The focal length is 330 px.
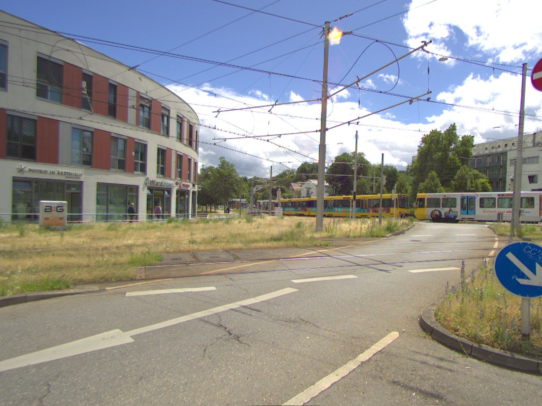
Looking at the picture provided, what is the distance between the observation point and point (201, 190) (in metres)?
53.8

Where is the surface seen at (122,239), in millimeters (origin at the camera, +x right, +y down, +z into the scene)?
(-5401, 1277, 12452)

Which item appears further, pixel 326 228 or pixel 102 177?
pixel 102 177

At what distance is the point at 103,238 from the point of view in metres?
12.9

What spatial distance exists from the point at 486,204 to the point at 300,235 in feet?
103

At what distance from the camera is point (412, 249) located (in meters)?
11.0

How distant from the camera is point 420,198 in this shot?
3982 centimetres

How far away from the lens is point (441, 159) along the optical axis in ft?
240

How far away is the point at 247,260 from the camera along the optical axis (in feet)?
28.4

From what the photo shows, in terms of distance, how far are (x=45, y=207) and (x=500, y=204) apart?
133ft

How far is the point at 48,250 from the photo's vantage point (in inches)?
381

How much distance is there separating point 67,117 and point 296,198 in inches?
1723

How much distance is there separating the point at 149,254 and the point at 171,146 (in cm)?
2850

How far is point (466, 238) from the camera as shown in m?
14.8

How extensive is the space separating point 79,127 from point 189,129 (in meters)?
17.1

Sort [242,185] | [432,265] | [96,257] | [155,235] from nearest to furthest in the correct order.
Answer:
1. [432,265]
2. [96,257]
3. [155,235]
4. [242,185]

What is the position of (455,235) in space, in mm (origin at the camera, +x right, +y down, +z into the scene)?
(9134, 1563, 16086)

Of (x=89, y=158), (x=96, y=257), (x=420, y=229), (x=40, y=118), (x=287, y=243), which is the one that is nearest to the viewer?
(x=96, y=257)

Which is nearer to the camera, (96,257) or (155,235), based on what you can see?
(96,257)

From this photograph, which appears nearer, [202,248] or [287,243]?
[202,248]

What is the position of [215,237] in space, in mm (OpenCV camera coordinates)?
(-2115, 1292, 12992)

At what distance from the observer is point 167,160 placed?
113 feet

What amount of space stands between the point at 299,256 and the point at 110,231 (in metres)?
9.20
